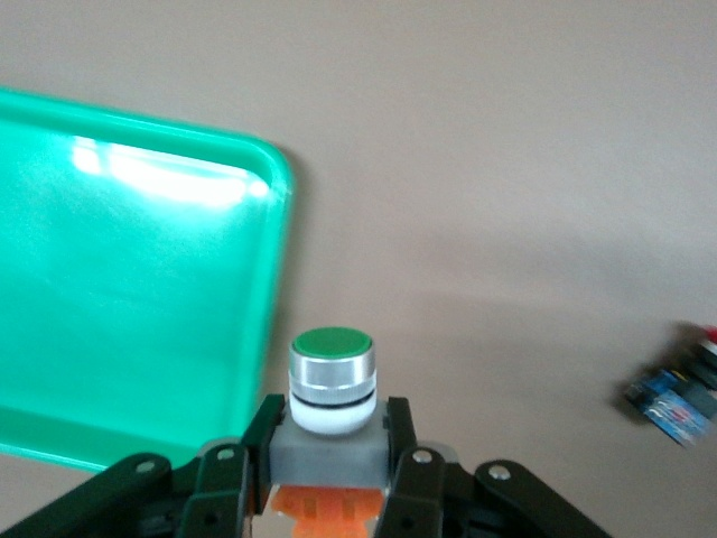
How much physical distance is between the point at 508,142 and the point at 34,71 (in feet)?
1.061

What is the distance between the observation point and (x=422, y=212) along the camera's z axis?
0.971 feet

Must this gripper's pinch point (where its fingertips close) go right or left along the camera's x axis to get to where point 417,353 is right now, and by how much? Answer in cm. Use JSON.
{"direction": "right", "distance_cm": 5.0}

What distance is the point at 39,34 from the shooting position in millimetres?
289

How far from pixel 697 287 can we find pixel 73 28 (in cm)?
45.7

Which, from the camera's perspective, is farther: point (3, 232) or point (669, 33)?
point (3, 232)

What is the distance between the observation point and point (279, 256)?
0.923ft

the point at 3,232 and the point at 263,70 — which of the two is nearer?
the point at 263,70

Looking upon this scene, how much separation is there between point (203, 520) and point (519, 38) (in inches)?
12.04

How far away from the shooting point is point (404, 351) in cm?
31.2

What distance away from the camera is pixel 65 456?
31.0cm

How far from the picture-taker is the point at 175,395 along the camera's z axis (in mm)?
323

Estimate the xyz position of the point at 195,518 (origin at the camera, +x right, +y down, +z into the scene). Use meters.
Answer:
(-0.033, 0.048, 0.085)

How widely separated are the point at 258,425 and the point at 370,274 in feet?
0.588

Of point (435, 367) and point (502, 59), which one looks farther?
point (435, 367)

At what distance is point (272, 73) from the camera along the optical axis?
28.6 centimetres

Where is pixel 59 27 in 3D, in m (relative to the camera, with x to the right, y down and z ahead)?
(-0.202, -0.164, 0.288)

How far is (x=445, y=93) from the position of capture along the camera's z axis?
0.283 metres

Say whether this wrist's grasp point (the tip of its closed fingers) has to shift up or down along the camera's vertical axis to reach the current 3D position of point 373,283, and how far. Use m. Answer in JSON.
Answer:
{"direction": "up", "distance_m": 0.056}

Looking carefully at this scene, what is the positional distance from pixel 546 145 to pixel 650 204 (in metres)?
0.081

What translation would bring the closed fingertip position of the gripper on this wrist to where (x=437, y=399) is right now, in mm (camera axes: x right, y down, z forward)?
(65, 30, 152)

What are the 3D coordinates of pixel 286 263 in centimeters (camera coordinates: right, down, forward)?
(-5.3, -0.7, 30.5)

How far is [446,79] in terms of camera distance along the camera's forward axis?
0.924ft

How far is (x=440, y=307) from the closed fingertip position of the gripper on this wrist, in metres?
0.161

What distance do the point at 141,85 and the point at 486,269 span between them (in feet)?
0.873
